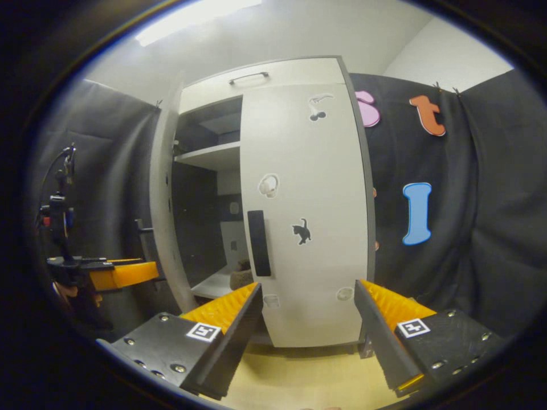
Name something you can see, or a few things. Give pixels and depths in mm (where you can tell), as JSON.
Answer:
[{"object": "shoe cabinet", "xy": [259, 77], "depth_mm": 404}, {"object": "counter", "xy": [305, 382]}]

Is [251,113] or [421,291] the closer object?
[251,113]

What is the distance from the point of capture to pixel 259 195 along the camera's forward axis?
36.2cm

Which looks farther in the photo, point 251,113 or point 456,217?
point 456,217

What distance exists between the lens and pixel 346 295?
0.34m

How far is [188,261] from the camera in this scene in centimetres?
50.1

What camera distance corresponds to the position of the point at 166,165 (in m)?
0.44

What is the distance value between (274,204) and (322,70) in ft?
1.43

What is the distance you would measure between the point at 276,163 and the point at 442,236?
89.7cm

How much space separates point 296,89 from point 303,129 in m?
0.14

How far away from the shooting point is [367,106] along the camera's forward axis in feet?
2.13

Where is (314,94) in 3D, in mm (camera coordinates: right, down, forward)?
(82, -292, 345)

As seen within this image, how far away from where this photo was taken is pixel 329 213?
0.34 meters

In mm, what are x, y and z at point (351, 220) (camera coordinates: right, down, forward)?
(154, 35, 337)

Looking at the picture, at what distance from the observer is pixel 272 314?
37.3 centimetres

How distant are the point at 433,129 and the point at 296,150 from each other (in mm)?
805

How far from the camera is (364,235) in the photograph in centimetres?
33.2

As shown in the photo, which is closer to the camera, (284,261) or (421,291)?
(284,261)
